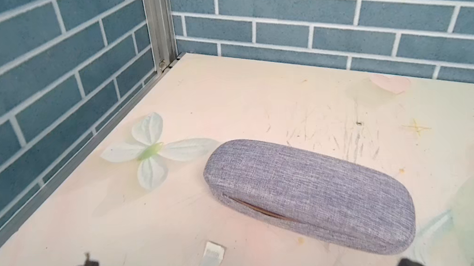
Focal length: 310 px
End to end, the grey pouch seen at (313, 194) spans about 15.8 cm.
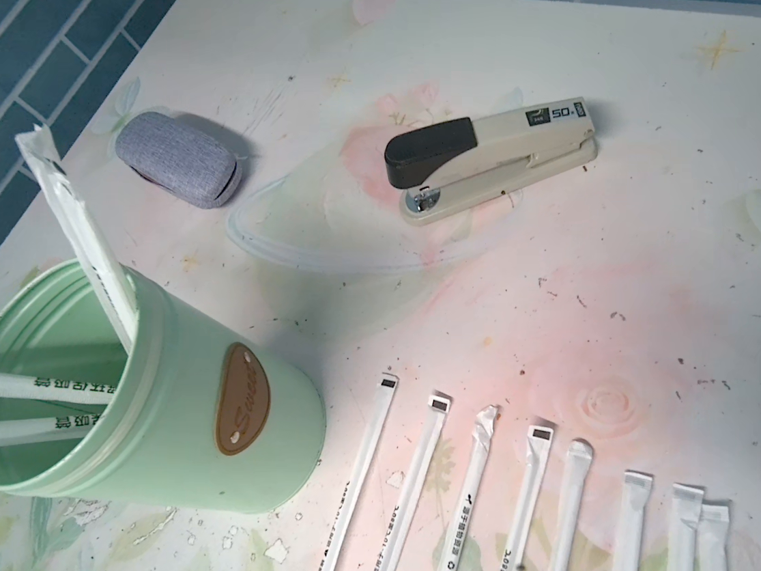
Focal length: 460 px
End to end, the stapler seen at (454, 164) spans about 14.5 cm.
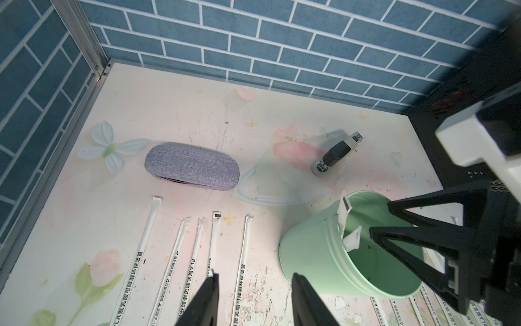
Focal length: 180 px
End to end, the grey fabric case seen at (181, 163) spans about 16.0 cm.
